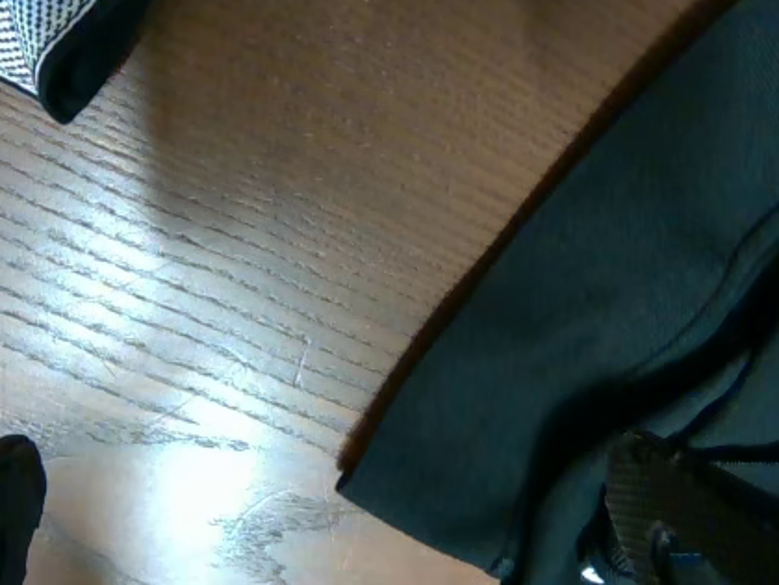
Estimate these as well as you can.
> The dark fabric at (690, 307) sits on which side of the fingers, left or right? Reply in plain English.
Horizontally, the dark fabric at (690, 307) is offset from the gripper to the right.
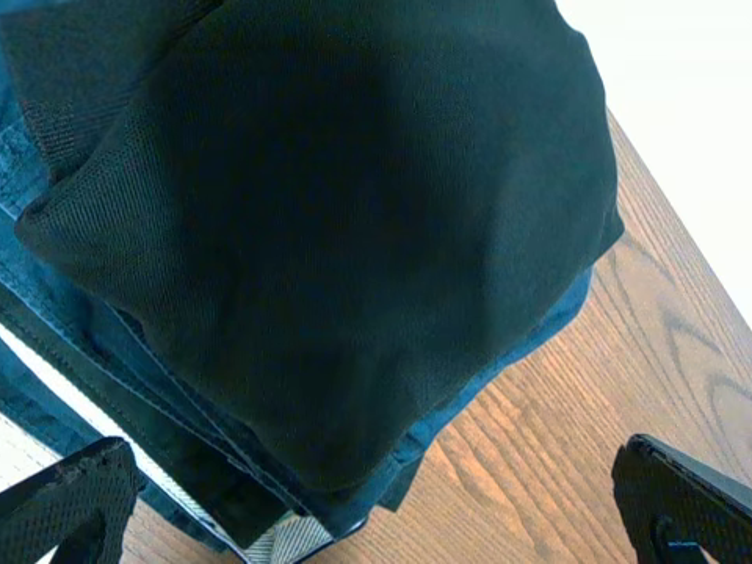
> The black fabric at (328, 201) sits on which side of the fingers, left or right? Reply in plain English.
Horizontally, the black fabric at (328, 201) is offset from the gripper to the left.
